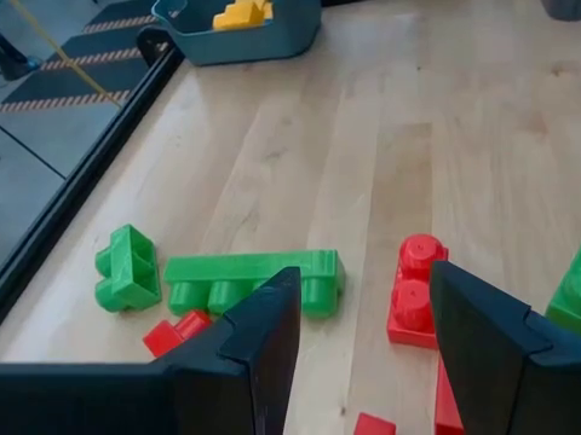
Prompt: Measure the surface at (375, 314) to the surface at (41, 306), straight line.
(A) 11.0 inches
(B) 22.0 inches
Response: (A)

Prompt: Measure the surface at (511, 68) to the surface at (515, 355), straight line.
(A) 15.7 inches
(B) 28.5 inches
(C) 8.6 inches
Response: (A)

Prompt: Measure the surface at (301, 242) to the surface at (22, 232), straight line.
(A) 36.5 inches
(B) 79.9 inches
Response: (B)

